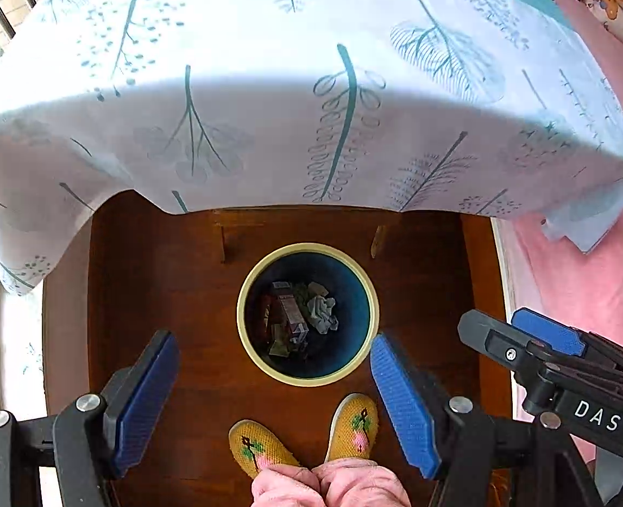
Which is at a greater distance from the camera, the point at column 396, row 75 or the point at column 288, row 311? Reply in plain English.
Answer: When the point at column 396, row 75 and the point at column 288, row 311 are compared by camera distance, the farther is the point at column 288, row 311.
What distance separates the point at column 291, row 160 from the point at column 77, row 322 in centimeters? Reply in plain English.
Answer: The 3D distance between the point at column 291, row 160 and the point at column 77, row 322 comes to 60.5 cm.
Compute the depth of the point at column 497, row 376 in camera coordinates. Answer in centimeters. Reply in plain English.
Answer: The z-distance from the camera to the point at column 497, row 376 is 62.1 cm.
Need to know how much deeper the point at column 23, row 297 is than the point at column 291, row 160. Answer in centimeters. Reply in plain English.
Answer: The range offset of the point at column 23, row 297 beyond the point at column 291, row 160 is 16.1 cm.
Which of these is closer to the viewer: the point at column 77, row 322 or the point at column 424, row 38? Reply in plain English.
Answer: Between the point at column 424, row 38 and the point at column 77, row 322, the nearer to the camera turns out to be the point at column 424, row 38.
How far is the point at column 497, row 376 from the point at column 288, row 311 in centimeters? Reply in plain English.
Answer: The real-world distance between the point at column 497, row 376 and the point at column 288, row 311 is approximately 49.4 cm.
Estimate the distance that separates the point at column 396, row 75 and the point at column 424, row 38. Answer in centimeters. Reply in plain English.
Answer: The real-world distance between the point at column 396, row 75 and the point at column 424, row 38 is approximately 5.9 cm.
